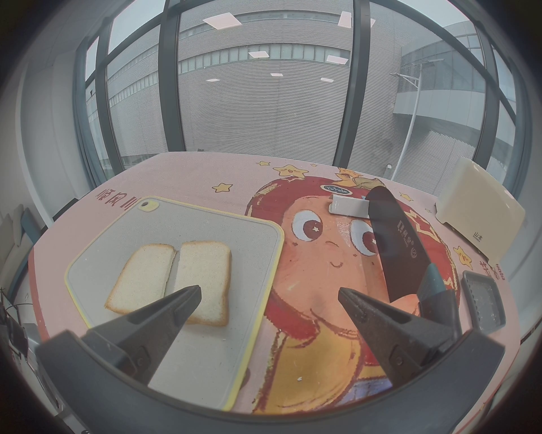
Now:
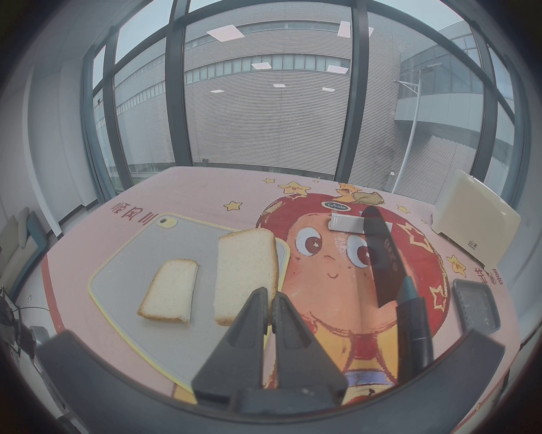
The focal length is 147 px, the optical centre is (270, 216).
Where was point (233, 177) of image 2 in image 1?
[224, 162]
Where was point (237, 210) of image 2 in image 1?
[226, 192]
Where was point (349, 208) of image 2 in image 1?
[350, 192]
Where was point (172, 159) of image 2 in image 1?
[166, 150]
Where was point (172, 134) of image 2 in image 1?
[165, 124]
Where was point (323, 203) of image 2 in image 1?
[323, 186]
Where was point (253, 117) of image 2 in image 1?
[249, 106]
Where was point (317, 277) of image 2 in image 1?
[318, 266]
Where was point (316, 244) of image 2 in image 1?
[316, 228]
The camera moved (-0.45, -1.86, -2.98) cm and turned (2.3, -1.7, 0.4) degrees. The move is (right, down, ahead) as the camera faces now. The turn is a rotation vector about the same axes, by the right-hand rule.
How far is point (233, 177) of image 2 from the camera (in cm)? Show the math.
Same point in image 1: (224, 162)
Lens distortion: small
Without the rotation = (224, 162) rotated by (-2.3, 1.7, -0.4) degrees = (229, 169)
Shift in y = 169 - 177 = -8 px, too small to triangulate
Depth: about 42.2 cm
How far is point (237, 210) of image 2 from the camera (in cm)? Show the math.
Same point in image 1: (226, 192)
Lens distortion: small
Without the rotation = (226, 192) rotated by (-2.3, 1.7, -0.4) degrees = (231, 198)
Shift in y = 198 - 210 = -12 px
Pixels from centre = 198 - 216 = -18 px
Depth = (focal length * move down - pixels from centre * move ahead) / shift = (147 * (-1.86) - (-18) * (-2.98)) / (-12) = (-273.42 - 53.64) / (-12) = -327.06 / (-12) = 27.3 cm
